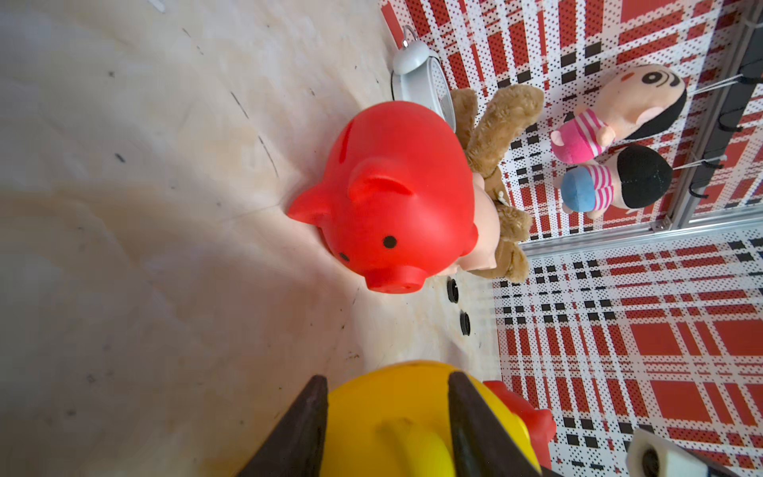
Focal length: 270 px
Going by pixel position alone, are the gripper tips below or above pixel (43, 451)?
The gripper tips appear above pixel (43, 451) in the frame.

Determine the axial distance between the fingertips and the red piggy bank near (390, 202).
The gripper's remaining advance to be level with the red piggy bank near (390, 202) is 66 mm.

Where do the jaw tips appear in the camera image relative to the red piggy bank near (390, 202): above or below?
The jaw tips appear below the red piggy bank near (390, 202) in the camera image.

